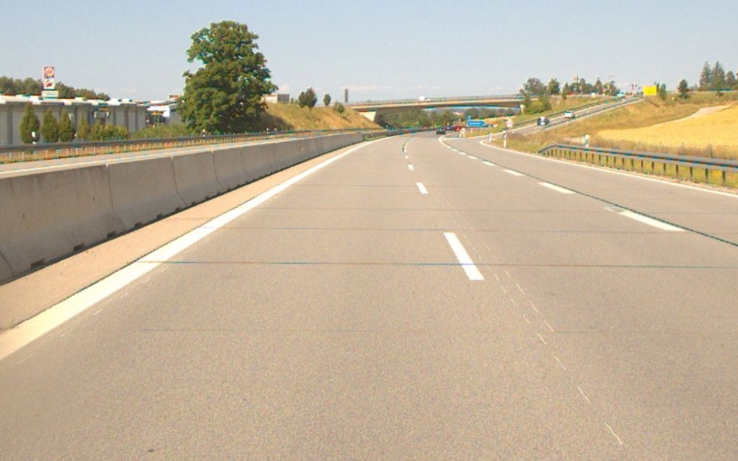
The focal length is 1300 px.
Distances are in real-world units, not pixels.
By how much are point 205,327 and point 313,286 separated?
2700 millimetres

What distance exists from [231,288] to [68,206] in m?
5.20

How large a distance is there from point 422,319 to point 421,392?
2897 millimetres

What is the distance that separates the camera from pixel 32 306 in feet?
37.6

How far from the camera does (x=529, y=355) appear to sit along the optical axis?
896 centimetres

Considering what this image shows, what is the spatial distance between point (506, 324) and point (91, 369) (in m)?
3.42

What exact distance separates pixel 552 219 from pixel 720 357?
13.3 meters

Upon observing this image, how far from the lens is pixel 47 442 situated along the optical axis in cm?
661

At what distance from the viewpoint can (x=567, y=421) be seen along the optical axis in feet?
22.8

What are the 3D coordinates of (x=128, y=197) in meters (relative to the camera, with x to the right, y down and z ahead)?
(-3.81, -0.52, 20.91)

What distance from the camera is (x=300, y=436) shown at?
260 inches

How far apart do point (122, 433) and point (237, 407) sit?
0.82 metres

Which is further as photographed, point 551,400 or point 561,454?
point 551,400

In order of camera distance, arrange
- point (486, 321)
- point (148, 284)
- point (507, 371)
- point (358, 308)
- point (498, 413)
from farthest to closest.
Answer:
point (148, 284) > point (358, 308) > point (486, 321) > point (507, 371) > point (498, 413)

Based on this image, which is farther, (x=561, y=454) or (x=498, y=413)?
(x=498, y=413)

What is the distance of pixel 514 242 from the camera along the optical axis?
58.1 ft

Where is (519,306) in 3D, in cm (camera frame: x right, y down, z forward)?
(130, 63, 1129)

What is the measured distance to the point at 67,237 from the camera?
54.1ft

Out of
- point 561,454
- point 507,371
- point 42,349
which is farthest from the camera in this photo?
point 42,349

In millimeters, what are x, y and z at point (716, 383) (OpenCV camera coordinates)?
(2109, 884, 7886)

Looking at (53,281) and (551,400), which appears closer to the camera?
(551,400)

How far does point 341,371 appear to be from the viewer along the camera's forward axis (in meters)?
8.33

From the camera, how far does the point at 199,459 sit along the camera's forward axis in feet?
20.3
